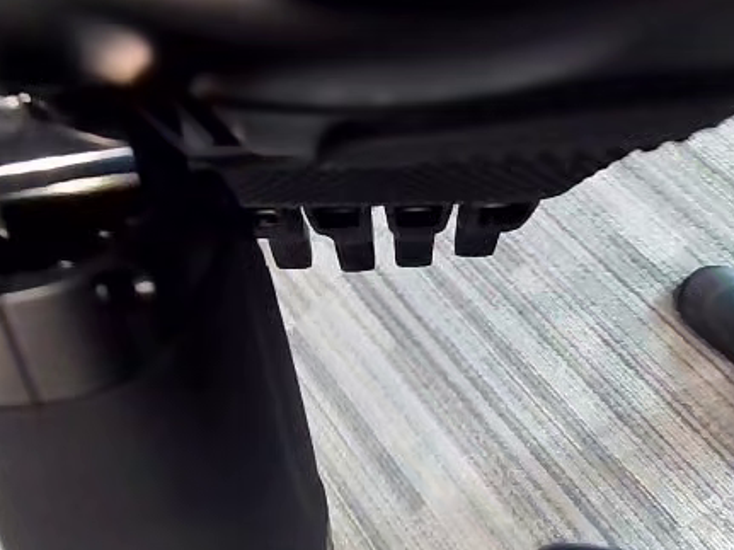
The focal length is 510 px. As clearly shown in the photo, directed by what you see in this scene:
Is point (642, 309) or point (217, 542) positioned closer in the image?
point (217, 542)

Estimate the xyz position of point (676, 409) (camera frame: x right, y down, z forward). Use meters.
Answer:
(0.310, 0.135, 0.509)

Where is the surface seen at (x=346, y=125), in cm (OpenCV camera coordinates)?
(-0.2, -1.5, 5.2)

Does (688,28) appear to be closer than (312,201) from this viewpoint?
Yes

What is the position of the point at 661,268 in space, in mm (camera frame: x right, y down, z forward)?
(306, -6, 544)

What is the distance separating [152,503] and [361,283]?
0.639 meters

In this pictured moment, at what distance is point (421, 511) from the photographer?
0.585m

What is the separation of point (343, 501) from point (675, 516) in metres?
0.366

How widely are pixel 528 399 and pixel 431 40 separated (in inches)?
22.49

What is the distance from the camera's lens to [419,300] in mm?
644

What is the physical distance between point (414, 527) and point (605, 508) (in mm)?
211

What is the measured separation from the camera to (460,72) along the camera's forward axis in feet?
0.157

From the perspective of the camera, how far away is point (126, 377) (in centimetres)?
4.4

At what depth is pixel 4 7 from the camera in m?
0.044

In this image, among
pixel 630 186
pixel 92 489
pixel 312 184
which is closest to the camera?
pixel 92 489

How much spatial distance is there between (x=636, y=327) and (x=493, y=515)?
25.5 centimetres

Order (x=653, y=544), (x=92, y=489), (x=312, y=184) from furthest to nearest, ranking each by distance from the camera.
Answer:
1. (x=653, y=544)
2. (x=312, y=184)
3. (x=92, y=489)

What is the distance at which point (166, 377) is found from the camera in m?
0.046

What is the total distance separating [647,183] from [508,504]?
380mm

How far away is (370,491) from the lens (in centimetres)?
61.6

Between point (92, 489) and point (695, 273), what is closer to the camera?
point (92, 489)

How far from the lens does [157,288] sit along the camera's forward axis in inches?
1.86

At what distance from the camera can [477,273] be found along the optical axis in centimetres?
62.1
